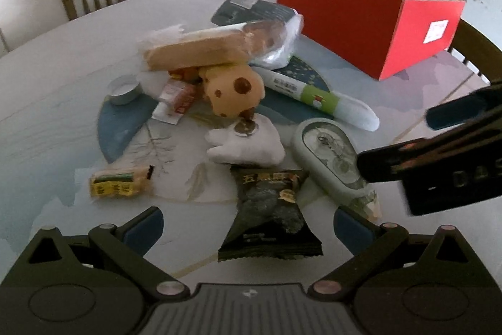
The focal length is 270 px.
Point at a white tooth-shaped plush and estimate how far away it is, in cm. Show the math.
Position in the image: (262, 149)
Opposite edges: (211, 159), (279, 134)
Apparent size = √((279 - 211)² + (159 - 134)²) = 72 px
Real size ≈ 5.5 cm
Depth = focal length · real size / apparent size = 270 · 5.5 / 72 = 20.6 cm
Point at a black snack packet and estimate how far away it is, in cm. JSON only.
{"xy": [280, 220], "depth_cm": 14.8}
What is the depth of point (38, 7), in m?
0.751
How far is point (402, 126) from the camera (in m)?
0.244
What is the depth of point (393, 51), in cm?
26.8
